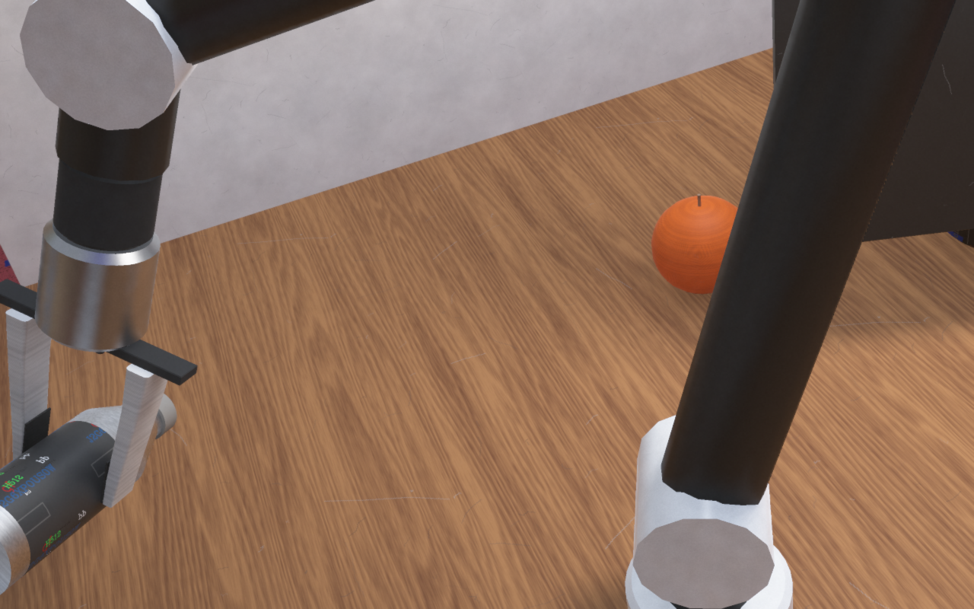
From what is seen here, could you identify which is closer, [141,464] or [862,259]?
[141,464]

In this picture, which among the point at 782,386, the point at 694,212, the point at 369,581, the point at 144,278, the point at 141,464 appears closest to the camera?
the point at 782,386

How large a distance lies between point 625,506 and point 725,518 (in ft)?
0.621

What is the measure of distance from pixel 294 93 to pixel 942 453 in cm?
85.3

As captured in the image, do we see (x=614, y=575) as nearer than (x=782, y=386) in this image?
No

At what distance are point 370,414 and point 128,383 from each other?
280 mm

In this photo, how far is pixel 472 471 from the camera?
82.3 centimetres

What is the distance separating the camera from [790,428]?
80.7 cm

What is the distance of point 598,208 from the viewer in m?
1.064

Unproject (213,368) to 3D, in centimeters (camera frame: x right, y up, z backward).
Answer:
(-22.5, -5.2, -96.7)

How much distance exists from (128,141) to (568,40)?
0.941 metres

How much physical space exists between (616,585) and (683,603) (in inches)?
3.88

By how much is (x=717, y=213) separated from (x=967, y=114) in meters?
0.214

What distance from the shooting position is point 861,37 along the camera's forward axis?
43.7 cm

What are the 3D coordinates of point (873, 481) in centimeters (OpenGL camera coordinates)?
(24.9, -11.4, -75.7)

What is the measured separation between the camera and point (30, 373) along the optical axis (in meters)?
0.666

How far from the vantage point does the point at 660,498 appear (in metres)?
0.611

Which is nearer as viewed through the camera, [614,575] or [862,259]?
[614,575]

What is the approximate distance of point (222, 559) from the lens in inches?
31.30

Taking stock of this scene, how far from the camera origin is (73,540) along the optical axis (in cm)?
83.3

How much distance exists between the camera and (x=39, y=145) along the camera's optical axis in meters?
1.285

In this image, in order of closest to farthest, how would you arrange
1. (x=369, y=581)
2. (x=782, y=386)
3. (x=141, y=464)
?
(x=782, y=386) < (x=141, y=464) < (x=369, y=581)

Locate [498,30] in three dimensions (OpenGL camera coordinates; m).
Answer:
(0.014, 0.325, -1.397)
